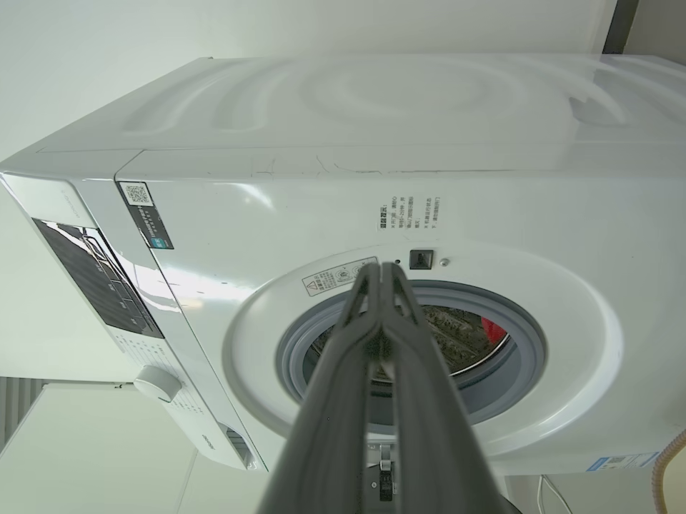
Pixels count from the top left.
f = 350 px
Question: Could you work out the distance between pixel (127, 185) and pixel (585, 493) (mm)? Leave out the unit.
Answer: 1185

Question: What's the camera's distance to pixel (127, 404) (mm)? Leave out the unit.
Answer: 1355

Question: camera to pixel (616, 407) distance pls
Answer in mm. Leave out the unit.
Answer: 451

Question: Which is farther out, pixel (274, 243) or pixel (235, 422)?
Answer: pixel (235, 422)

